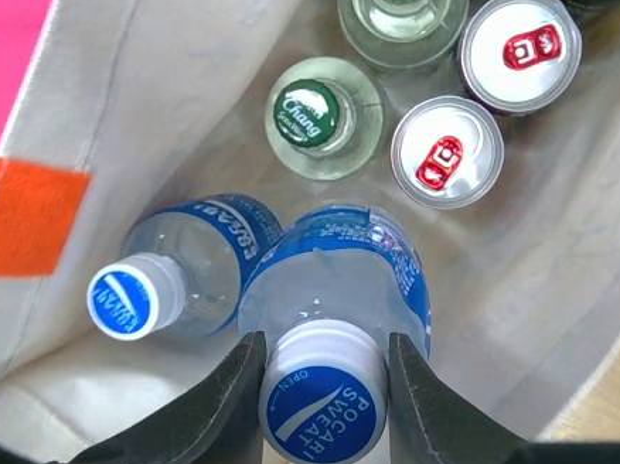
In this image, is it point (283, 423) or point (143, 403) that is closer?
point (283, 423)

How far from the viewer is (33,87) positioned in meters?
0.159

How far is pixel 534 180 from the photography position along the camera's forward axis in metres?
0.281

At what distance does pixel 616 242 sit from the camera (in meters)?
0.166

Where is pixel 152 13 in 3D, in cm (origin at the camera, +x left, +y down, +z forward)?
(4.8, -6.6, 17.7)

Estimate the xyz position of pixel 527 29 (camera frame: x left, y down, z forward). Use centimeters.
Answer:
(-9.5, -8.8, 24.1)

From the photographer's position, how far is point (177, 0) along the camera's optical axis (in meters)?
0.183

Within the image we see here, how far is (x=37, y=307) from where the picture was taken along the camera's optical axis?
7.83 inches

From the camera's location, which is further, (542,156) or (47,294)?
(542,156)

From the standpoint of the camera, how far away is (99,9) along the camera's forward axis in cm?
16.3

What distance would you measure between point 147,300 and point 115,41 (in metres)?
0.083

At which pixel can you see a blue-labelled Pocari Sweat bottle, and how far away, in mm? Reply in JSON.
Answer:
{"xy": [337, 280], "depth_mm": 151}

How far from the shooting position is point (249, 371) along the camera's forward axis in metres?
0.113

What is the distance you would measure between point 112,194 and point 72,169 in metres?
0.024

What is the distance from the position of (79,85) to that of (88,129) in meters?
0.014

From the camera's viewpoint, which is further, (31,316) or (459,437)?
(31,316)

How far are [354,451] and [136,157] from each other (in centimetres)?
13.4

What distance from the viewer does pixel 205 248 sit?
0.762ft
